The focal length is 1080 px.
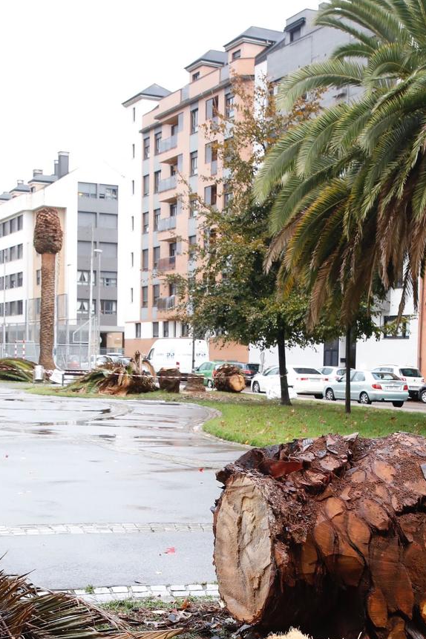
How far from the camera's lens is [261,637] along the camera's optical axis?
506cm

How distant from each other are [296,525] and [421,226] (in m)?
15.9

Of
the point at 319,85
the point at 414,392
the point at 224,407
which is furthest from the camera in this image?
the point at 414,392

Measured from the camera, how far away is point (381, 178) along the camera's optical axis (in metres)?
20.5

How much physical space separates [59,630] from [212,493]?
305 inches

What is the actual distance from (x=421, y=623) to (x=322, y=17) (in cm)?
2041

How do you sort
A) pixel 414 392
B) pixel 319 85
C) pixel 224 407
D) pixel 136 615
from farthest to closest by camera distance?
1. pixel 414 392
2. pixel 224 407
3. pixel 319 85
4. pixel 136 615

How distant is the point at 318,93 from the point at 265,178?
16.4 ft

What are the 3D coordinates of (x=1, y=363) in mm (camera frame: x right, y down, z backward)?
(-10141, 2136, -52386)

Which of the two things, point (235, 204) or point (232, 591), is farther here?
point (235, 204)

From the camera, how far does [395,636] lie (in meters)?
4.65

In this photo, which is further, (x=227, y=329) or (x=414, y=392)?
(x=414, y=392)

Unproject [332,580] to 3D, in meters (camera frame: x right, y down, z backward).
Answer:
(0.55, 1.20, -4.89)

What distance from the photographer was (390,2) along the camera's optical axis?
75.0 feet

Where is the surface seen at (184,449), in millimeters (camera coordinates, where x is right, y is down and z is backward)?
(-492, 2219, -18460)

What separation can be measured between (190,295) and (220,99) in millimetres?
46460

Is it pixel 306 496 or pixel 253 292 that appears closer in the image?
pixel 306 496

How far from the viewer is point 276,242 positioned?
79.0ft

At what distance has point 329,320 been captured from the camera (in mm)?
30418

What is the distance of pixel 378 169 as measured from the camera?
20.6 metres

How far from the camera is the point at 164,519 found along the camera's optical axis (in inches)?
415

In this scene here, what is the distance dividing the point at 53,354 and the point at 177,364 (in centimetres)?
1033

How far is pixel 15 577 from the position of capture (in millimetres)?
4894
